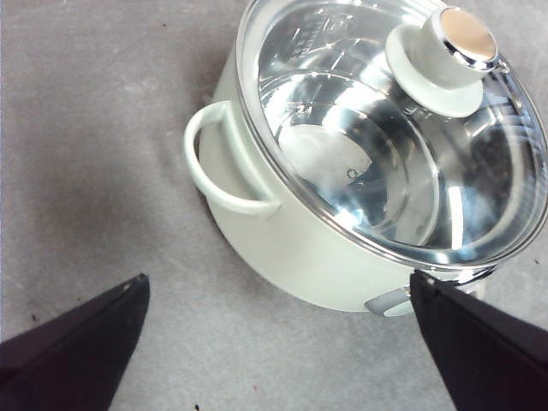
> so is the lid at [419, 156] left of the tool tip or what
no
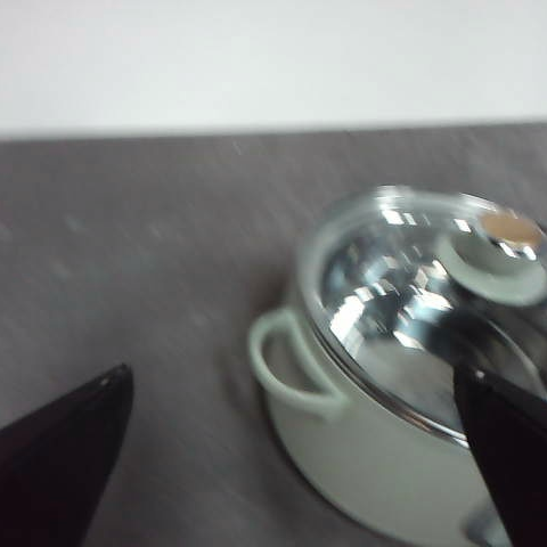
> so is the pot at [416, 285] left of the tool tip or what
no
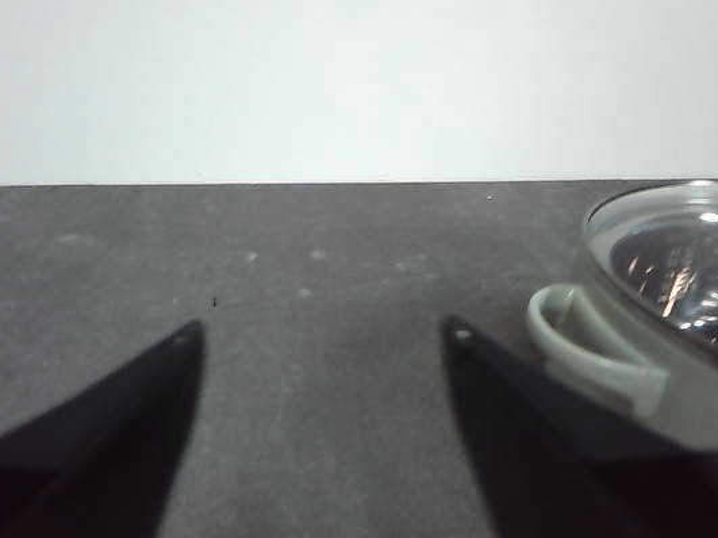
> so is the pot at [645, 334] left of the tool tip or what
no
